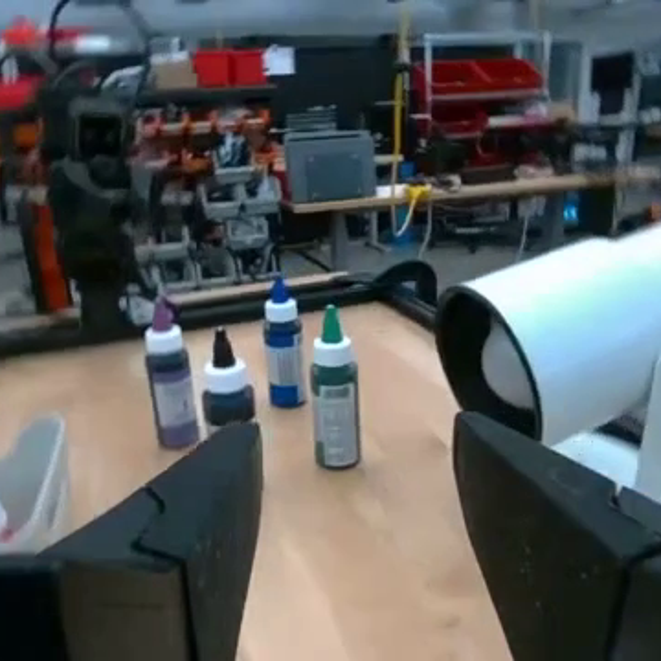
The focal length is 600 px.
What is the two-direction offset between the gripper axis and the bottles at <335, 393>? Go 1.2 centimeters to the right and 13.1 centimeters down.
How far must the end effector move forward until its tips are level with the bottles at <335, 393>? 27.9 centimeters more.
